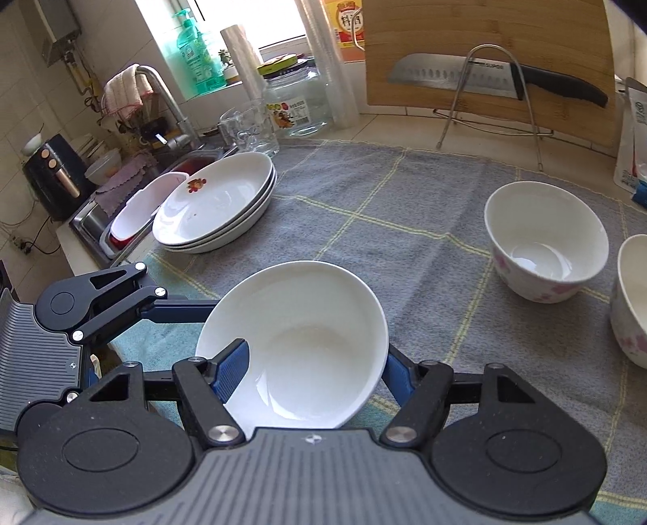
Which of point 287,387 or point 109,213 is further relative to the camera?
point 109,213

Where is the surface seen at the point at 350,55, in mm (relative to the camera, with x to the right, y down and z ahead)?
(64, -384, 414)

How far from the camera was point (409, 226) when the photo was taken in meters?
0.285

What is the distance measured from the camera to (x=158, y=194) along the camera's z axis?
0.650 metres

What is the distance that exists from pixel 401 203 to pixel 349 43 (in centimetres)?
33.6

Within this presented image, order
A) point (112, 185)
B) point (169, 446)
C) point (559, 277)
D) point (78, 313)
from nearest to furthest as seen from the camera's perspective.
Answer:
point (169, 446) < point (78, 313) < point (559, 277) < point (112, 185)

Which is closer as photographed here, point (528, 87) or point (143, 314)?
point (143, 314)

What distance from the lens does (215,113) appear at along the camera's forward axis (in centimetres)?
72.8

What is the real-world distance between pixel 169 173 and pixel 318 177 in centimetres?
44.4

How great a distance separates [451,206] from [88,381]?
0.336 m

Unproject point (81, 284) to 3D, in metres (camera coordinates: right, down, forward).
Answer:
(-0.152, 0.005, 0.155)

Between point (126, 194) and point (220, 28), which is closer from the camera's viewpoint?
point (220, 28)

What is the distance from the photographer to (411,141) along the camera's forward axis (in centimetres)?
39.1

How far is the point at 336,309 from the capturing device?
15.6 cm

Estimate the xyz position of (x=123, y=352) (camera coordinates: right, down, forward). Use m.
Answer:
(-0.221, 0.088, 0.294)

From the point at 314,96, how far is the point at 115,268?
1.438 ft

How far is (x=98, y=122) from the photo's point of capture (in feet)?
3.473

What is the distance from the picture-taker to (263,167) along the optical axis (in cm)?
37.6

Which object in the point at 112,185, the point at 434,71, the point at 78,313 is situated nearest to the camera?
the point at 78,313

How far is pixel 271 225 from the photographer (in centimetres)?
34.7

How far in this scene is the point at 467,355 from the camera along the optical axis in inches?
7.46

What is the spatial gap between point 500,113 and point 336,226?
0.259 m

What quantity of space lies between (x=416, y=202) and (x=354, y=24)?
348 millimetres
